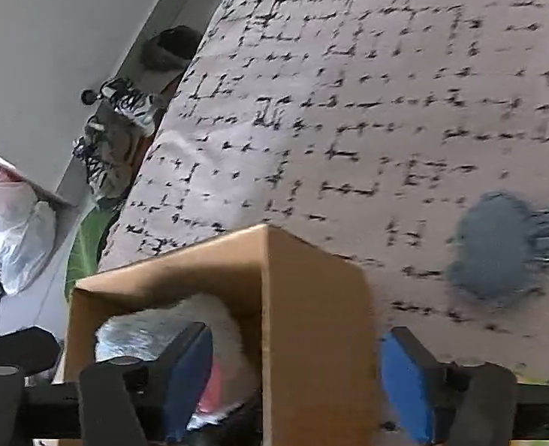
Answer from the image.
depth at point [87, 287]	31.1 cm
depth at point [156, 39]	134.4 cm
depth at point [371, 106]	35.8 cm
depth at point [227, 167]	41.6 cm
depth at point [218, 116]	43.8 cm
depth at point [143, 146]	130.8 cm
